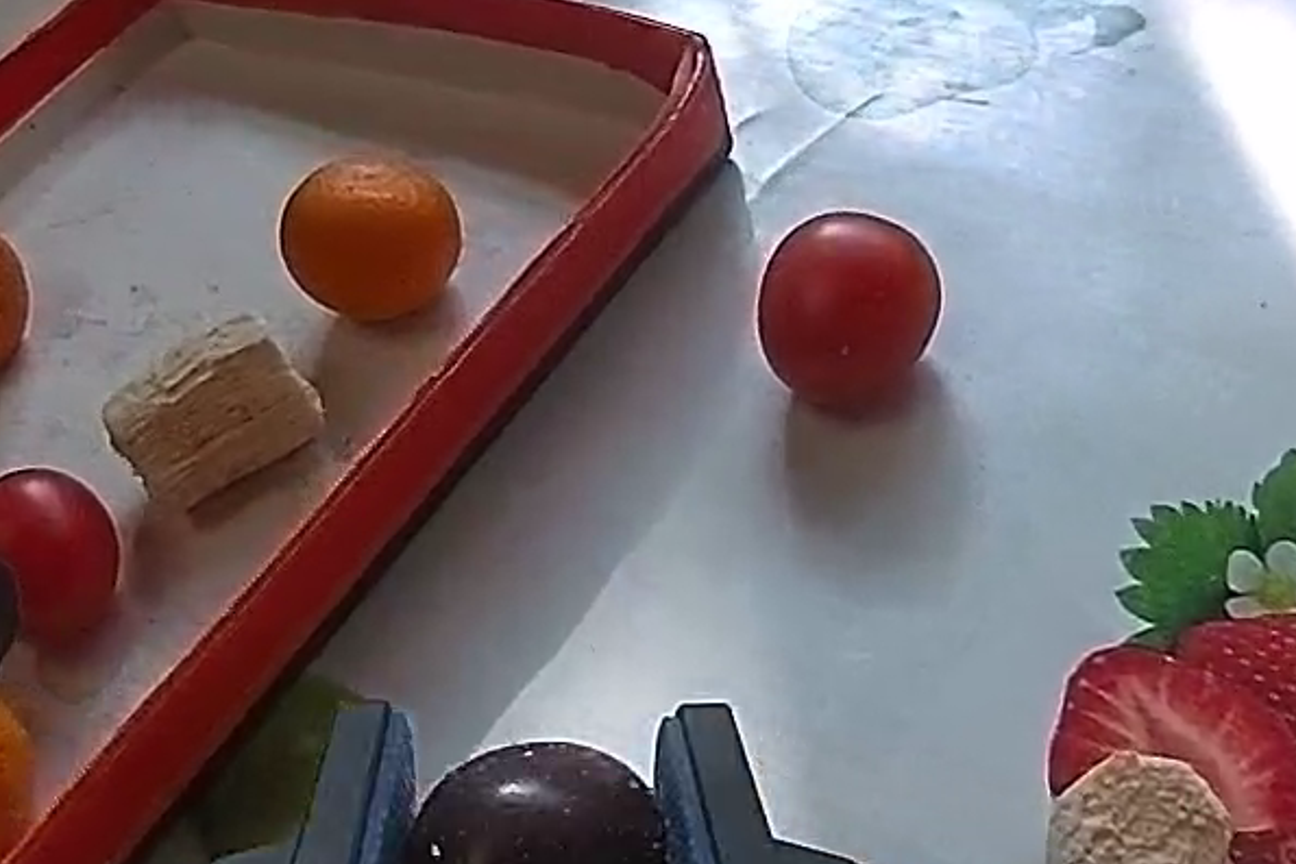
(1) Tell me if the red tomato at (844,307) would slide into a 0.02 meters opening without touching the sides.
[a] Yes [b] No
Solution: [b]
